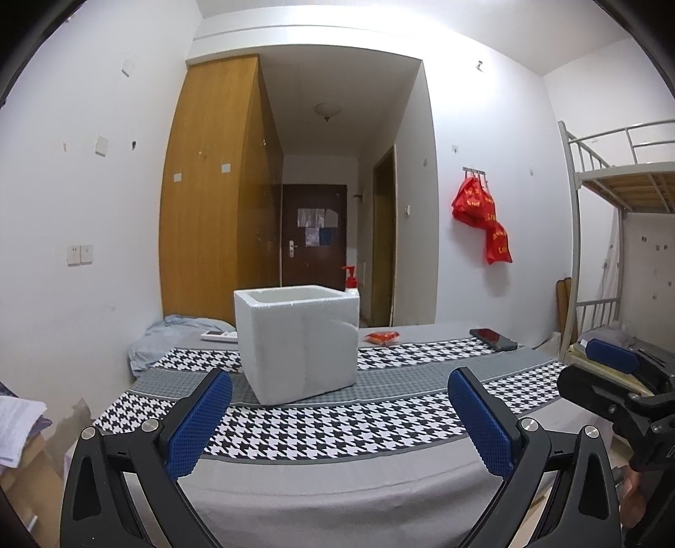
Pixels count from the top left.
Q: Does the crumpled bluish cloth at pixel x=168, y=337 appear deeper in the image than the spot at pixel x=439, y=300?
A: no
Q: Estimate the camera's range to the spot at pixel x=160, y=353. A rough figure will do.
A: about 106 cm
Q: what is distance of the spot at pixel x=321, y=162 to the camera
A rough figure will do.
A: about 385 cm
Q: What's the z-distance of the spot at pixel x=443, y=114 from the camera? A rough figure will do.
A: about 140 cm
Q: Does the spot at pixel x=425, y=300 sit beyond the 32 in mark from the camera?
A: yes
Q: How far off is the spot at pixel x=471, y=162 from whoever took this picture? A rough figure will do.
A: about 148 cm
